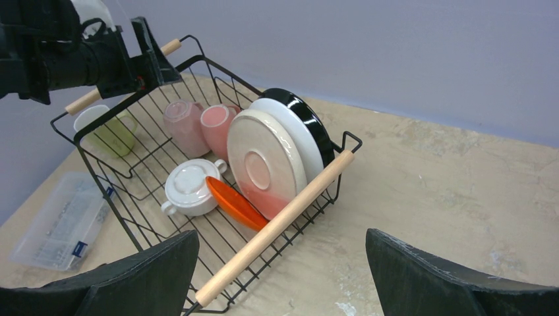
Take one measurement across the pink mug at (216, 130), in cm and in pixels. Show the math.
Physical size ~ 9.5 cm
Edges: (211, 150), (223, 104)
Apparent size = sqrt((223 - 211)**2 + (150 - 104)**2) = 48 px
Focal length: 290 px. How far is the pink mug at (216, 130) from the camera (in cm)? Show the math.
Distance from the camera = focal length * physical size / apparent size = 290 * 9.5 / 48 = 57.4 cm
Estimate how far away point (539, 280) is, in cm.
42.7
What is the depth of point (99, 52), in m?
0.379
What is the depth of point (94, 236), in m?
0.579
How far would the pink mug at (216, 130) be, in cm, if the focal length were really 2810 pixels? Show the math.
Distance from the camera = focal length * physical size / apparent size = 2810 * 9.5 / 48 = 556.1 cm
